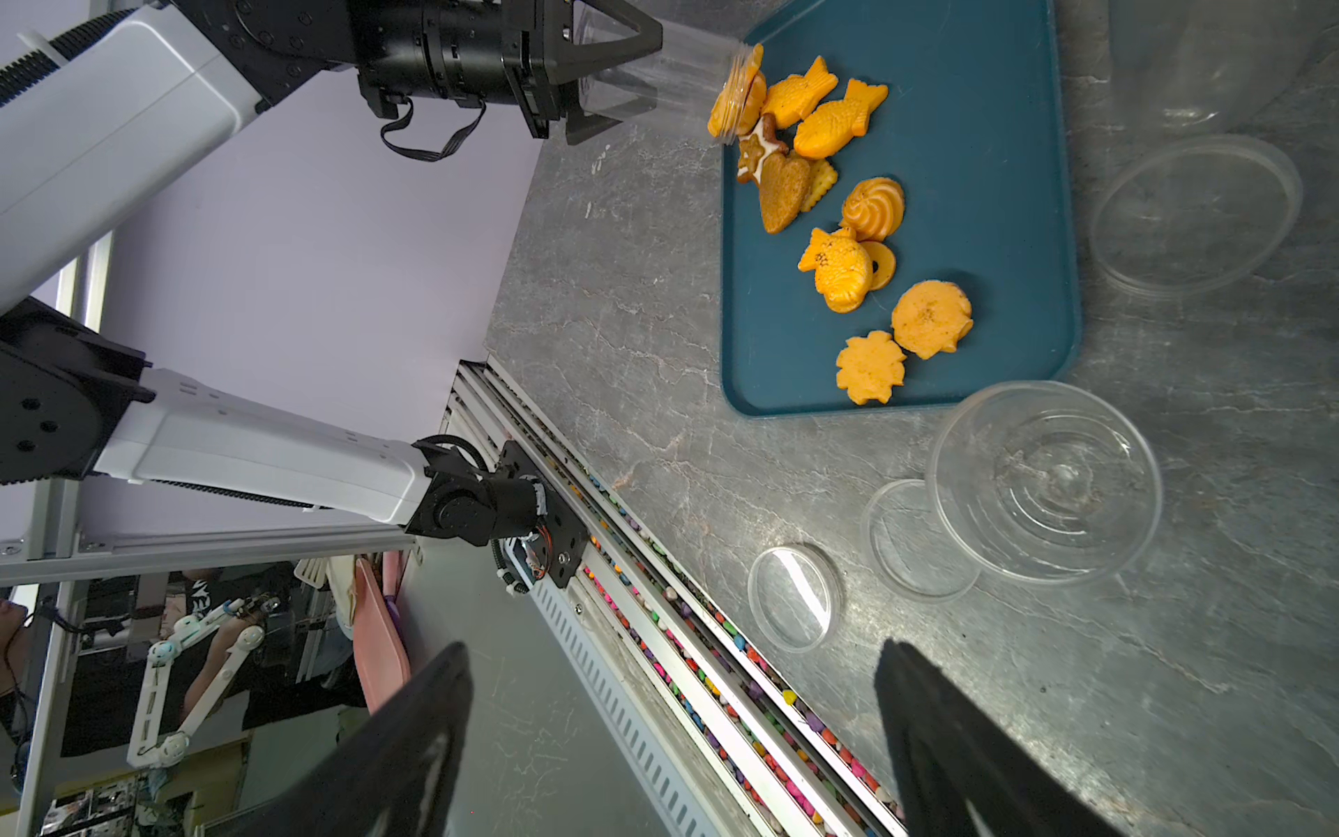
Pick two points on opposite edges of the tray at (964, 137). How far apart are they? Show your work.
Actual size ≈ 23.5 cm
Edges: (723, 208), (1070, 208)
Apparent size = 1070 - 723 = 347 px
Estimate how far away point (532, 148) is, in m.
0.66
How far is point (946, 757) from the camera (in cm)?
7.1
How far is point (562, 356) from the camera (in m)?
0.56
